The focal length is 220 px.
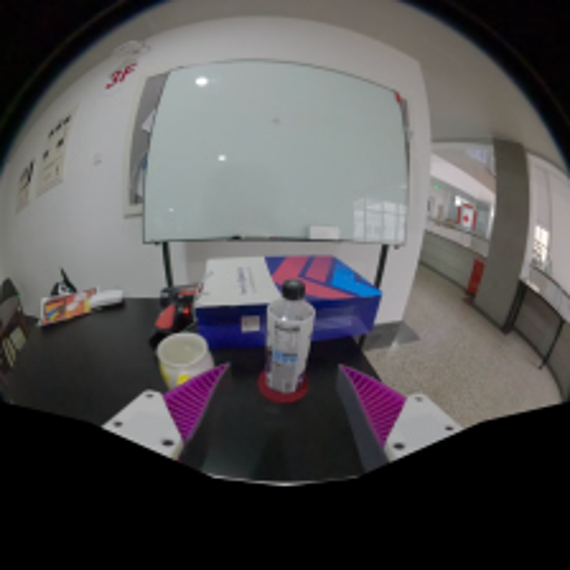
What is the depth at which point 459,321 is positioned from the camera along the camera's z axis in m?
2.032

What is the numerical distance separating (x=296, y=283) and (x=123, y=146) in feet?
4.907

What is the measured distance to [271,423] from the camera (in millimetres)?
288

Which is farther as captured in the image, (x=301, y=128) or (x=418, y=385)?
(x=418, y=385)

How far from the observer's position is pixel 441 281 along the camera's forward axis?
10.733 feet

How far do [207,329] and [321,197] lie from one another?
2.317 feet

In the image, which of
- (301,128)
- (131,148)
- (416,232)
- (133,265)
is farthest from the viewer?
(416,232)

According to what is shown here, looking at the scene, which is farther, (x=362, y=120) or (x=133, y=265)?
(x=133, y=265)

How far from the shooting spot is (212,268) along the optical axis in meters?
0.596

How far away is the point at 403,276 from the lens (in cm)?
165.4

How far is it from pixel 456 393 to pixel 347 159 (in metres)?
1.703

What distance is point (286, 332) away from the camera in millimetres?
286

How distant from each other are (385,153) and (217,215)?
824mm

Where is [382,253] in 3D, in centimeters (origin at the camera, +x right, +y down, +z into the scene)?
(55.0, -17.5, 116.6)

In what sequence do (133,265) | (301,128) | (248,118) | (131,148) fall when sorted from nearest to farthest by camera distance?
(248,118), (301,128), (131,148), (133,265)

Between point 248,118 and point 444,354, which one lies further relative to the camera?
point 444,354

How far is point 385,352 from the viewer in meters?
1.615

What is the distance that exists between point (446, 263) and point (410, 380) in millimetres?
3205

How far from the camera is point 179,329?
0.446 meters

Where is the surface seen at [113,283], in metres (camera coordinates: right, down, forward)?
(-1.247, -0.003, 1.249)

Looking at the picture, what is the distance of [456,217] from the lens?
3513 mm

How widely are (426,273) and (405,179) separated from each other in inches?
134.98

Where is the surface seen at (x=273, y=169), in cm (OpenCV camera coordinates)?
(-4.7, -45.6, 80.2)
